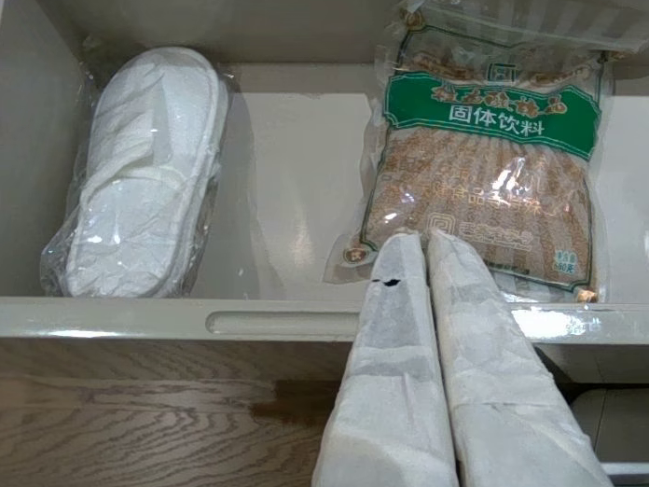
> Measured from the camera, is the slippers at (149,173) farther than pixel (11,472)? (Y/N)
N
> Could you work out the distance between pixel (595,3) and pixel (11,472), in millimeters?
Roughly 937 millimeters
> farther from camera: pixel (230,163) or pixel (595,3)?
Pixel (230,163)
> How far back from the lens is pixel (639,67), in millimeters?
Roughly 577 millimeters
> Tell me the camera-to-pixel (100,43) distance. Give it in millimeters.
Roughly 583 millimeters
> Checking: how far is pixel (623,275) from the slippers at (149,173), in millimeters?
Roughly 413 millimeters
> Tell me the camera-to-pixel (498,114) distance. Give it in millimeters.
Roughly 529 millimeters
